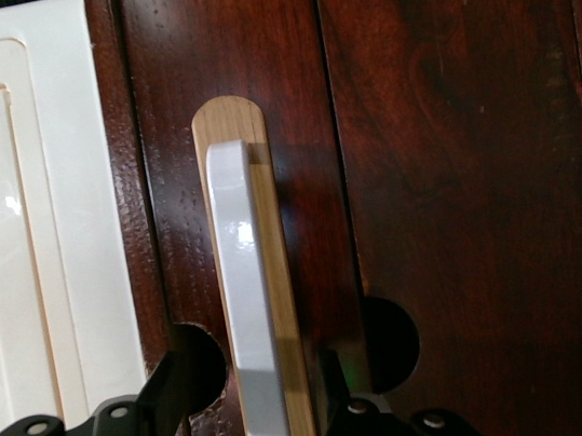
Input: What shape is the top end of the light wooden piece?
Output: Rounded
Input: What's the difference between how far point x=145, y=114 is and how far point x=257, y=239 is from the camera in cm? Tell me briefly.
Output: That's about 2.9 cm.
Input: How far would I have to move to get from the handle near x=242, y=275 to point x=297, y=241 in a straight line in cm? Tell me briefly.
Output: Roughly 3.7 cm in a straight line.
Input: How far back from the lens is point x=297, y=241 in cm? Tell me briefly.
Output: About 17.1 cm.
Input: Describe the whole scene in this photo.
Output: A close view shows dark reddish-brown wood panels with a glossy finish and two dark round cutouts. A white bar on a light wooden backing with a rounded end sits in the middle, and a glossy white panel with a raised border is at the left. Black gripper fingers with metal fasteners reach in from the bottom edge.
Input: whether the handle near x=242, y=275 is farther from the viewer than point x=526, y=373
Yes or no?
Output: No.
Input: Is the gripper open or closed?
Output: The gripper is open.
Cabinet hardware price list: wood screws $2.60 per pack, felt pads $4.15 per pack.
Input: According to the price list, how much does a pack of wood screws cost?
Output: $2.60 per pack
